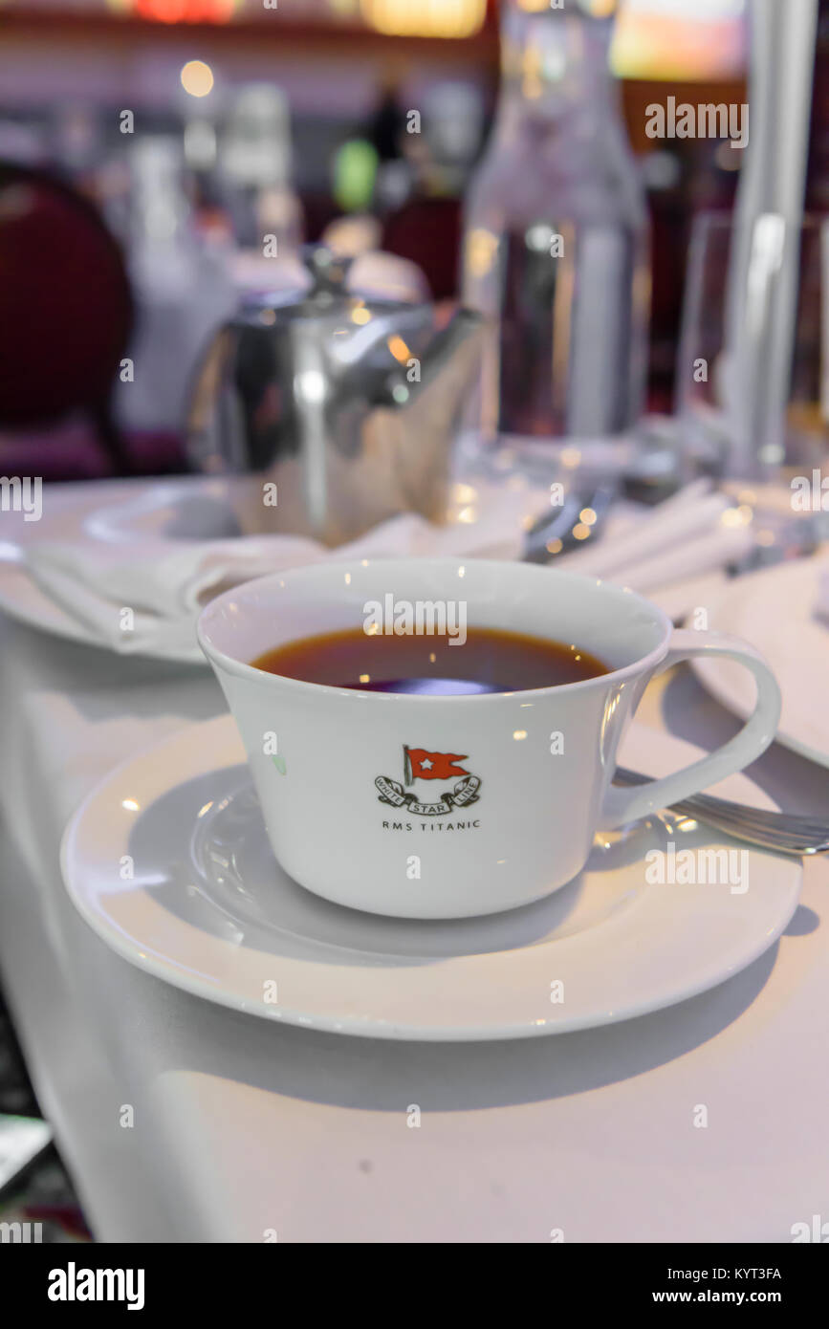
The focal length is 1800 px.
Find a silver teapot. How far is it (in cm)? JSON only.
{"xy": [334, 405], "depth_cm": 61.7}
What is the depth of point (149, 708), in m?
0.521
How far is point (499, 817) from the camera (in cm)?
39.4
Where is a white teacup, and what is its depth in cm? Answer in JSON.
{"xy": [494, 733], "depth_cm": 38.6}
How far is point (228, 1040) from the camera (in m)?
0.377
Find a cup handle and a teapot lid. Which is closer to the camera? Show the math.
Cup handle: pixel (715, 759), depth ≈ 42.4 cm
Teapot lid: pixel (340, 285), depth ≈ 65.2 cm
Depths: 42.4 < 65.2
Closer to the camera: cup handle
